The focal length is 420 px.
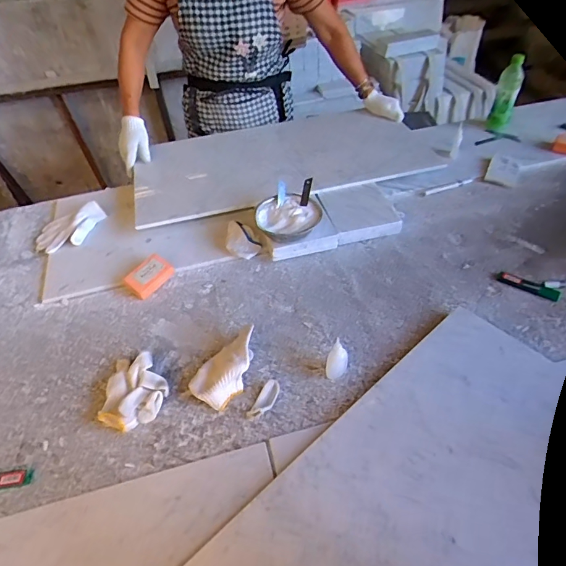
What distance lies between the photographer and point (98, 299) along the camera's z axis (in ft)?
2.928

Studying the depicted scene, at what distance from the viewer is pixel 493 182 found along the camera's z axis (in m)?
1.038

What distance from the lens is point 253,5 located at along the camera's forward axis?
103.5 cm

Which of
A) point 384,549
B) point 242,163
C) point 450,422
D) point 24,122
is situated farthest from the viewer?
point 24,122

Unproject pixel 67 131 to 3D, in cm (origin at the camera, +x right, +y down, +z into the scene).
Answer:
(-92.5, -64.9, 179.4)

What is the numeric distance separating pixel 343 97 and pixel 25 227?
1.303 m

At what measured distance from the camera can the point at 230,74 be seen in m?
1.138

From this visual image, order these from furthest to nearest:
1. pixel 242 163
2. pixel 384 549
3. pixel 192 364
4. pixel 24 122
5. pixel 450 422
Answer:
pixel 24 122
pixel 242 163
pixel 192 364
pixel 450 422
pixel 384 549

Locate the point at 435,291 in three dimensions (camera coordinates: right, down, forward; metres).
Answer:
(0.307, 0.018, 0.838)

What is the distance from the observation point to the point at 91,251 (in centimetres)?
96.7

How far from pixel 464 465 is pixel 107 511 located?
512 mm

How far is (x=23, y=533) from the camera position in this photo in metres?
0.577

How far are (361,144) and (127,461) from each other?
893mm

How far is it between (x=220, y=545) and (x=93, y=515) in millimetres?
192

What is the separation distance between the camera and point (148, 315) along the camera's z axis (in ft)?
2.783

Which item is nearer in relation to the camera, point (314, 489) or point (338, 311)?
point (314, 489)

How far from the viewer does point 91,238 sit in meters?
0.998

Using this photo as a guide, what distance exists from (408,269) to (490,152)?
499mm

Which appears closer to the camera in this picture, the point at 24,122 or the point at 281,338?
the point at 281,338

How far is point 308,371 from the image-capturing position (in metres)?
0.740

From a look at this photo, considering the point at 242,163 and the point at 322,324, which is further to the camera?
the point at 242,163

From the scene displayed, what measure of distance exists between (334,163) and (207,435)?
0.695 meters

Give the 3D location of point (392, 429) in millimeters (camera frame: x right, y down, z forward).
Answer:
(166, 223, 633)
